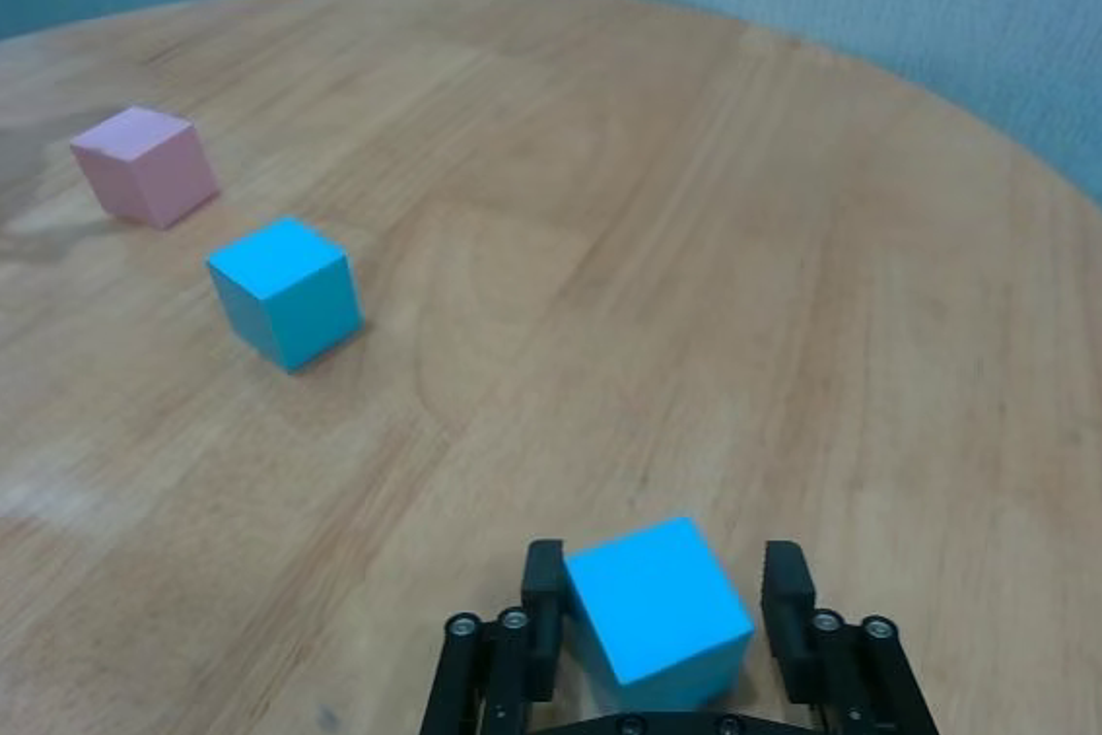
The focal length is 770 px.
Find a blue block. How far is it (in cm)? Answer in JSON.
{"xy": [284, 279], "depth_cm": 22.4}
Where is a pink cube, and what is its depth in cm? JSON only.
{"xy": [140, 158], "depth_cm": 27.0}
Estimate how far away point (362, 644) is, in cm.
17.9
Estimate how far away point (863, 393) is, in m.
0.24
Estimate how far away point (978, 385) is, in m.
0.25
